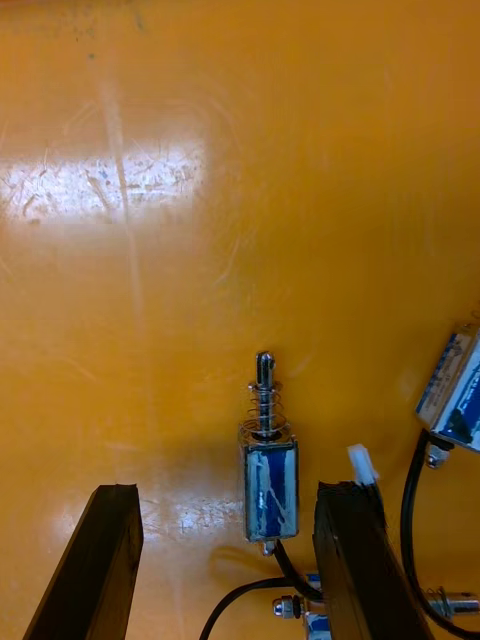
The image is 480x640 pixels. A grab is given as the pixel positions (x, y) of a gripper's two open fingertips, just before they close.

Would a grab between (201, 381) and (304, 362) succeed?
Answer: No

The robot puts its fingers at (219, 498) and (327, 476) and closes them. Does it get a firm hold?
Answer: Yes

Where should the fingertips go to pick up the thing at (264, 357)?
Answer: [[204, 437], [331, 429]]

